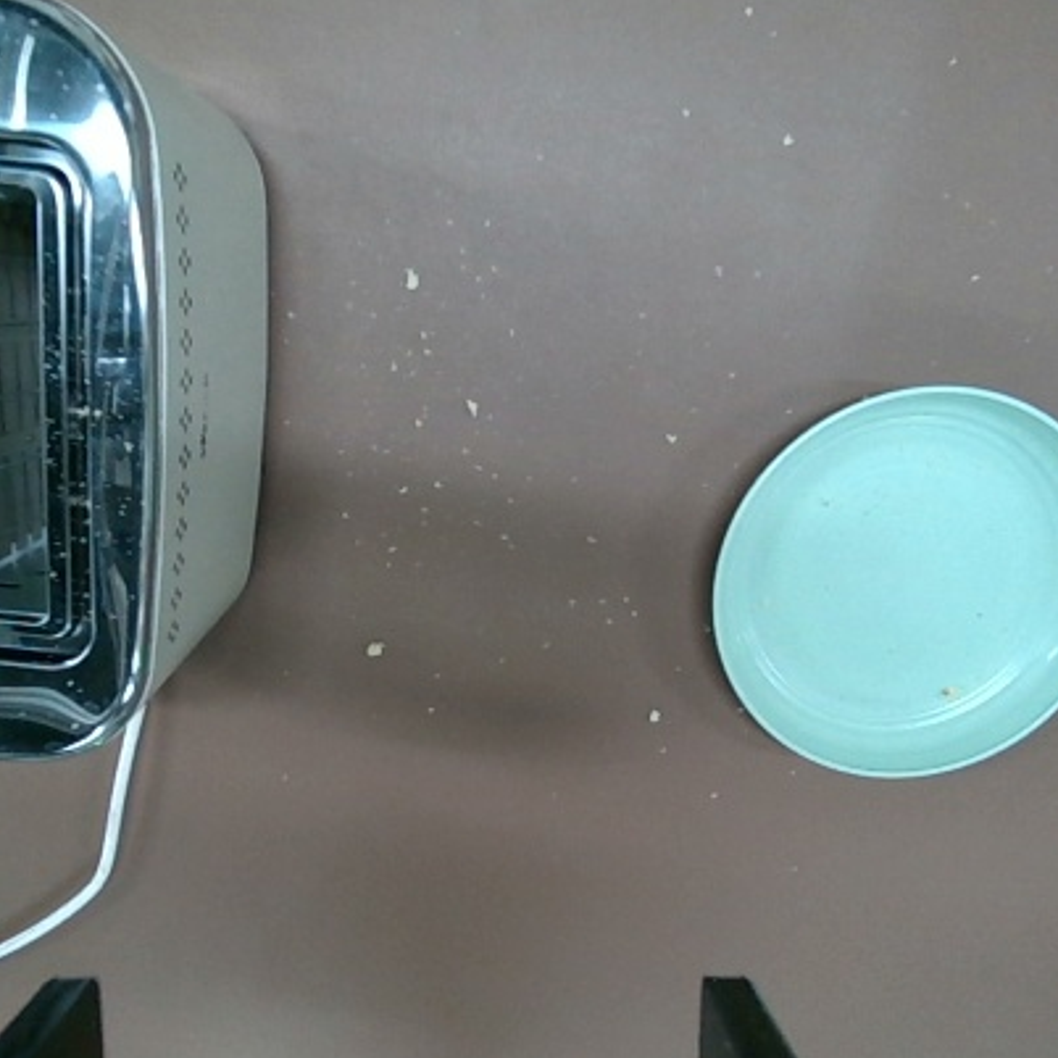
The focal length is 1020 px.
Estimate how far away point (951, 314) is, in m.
0.476
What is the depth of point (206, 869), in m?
0.575
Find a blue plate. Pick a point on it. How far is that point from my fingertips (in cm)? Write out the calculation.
Where the fingertips would meet: pixel (405, 999), depth ≈ 16.4 cm
Blue plate: pixel (919, 588), depth ≈ 51.2 cm
Forward = object depth - fingertip depth = 51.2 - 16.4 = 34.8 cm
Right of the fingertips ≈ 23.7 cm
Down from the fingertips ≈ -7.5 cm
Total distance = sqrt(forward^2 + right^2 + down^2) = sqrt(34.8^2 + 23.7^2 + (-7.5)^2) = 42.8 cm
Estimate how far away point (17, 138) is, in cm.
29.4
